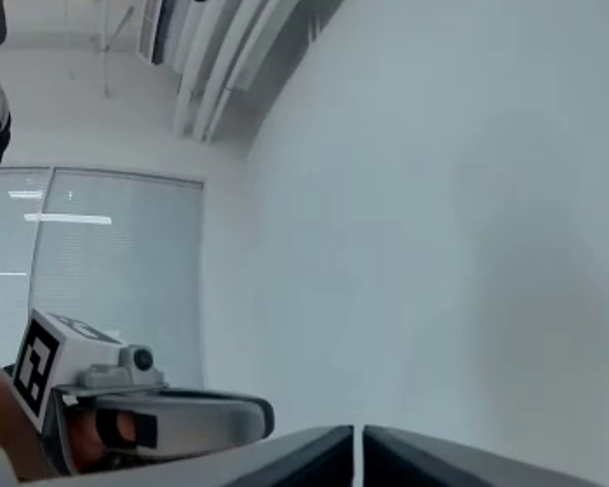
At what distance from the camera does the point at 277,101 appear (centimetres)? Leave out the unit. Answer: 167.6
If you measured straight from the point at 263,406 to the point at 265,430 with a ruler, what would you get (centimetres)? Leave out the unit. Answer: 1.5
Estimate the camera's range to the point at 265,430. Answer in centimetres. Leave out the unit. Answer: 13.6
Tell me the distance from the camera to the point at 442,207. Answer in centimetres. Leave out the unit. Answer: 52.4
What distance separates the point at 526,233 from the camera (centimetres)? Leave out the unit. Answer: 35.5
